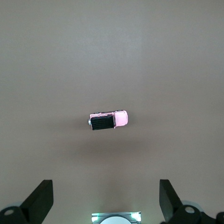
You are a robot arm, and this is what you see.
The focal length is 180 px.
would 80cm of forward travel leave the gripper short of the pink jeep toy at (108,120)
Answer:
No.
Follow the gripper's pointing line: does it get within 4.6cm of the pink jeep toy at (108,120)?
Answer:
Yes.
